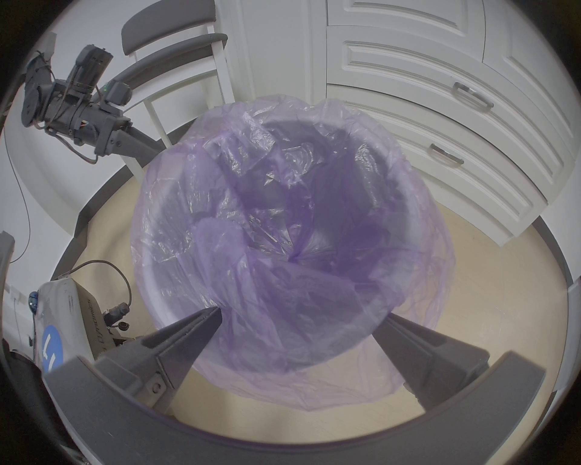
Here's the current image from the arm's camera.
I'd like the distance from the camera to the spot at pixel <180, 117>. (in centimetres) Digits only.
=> 78.8
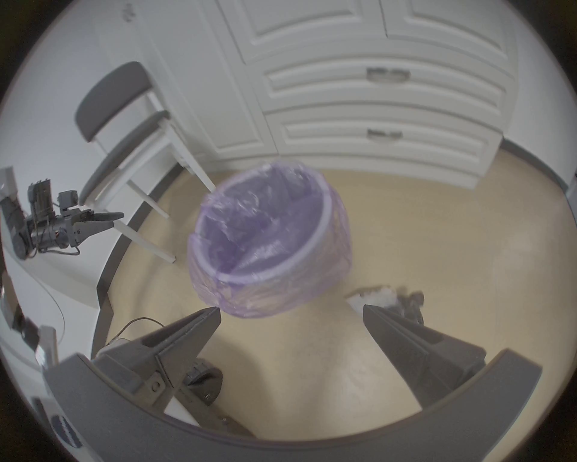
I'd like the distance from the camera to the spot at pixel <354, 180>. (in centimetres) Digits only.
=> 53.4
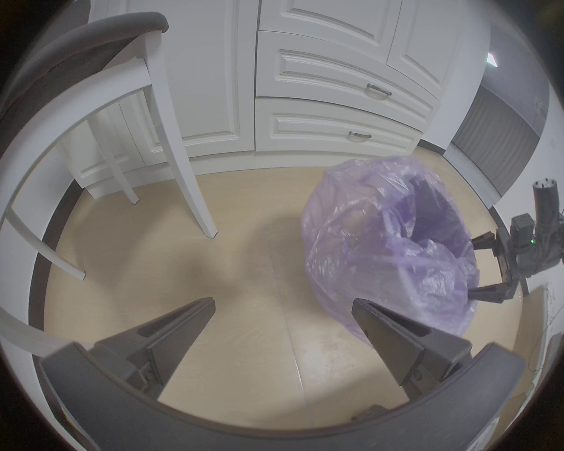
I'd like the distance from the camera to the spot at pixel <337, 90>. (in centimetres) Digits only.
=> 35.2
